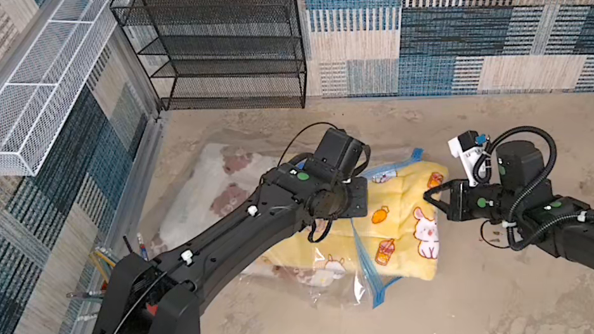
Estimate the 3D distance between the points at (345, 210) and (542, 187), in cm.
29.9
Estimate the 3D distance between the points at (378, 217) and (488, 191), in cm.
21.4
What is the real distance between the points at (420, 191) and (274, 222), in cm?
35.6
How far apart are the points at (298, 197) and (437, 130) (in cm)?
63.5
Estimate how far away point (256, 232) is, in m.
0.548
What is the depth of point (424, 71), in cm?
121.2
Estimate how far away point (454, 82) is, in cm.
124.2
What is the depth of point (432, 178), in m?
0.860
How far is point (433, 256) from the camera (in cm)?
83.0
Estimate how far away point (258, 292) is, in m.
0.911
